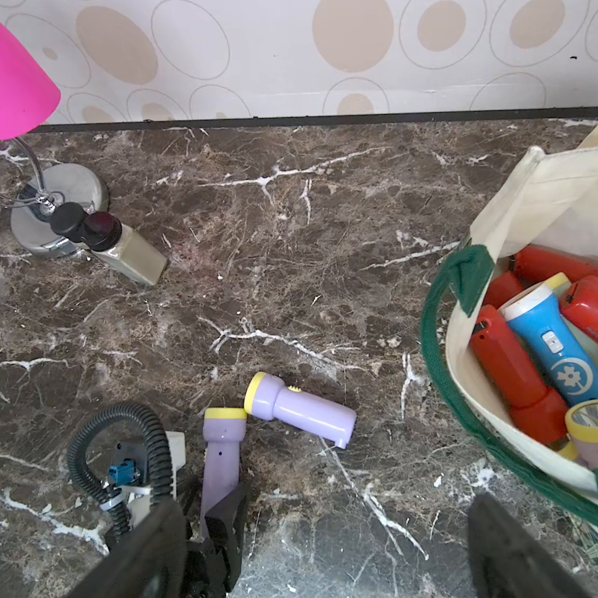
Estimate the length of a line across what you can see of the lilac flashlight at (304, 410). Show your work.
Actual span ≈ 11.8 cm
Edges: (247, 390), (353, 428)
Span in the image = sqrt((353 - 247)^2 + (428 - 390)^2) = 113 px
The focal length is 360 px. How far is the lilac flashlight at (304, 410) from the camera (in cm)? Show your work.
Depth = focal length * actual span / span in the image = 360 * 11.8 / 113 = 37.6 cm
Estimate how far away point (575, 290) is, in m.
0.321
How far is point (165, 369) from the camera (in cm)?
45.7
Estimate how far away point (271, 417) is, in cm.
39.2
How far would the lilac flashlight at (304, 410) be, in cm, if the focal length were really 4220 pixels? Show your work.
Depth = focal length * actual span / span in the image = 4220 * 11.8 / 113 = 440.7 cm
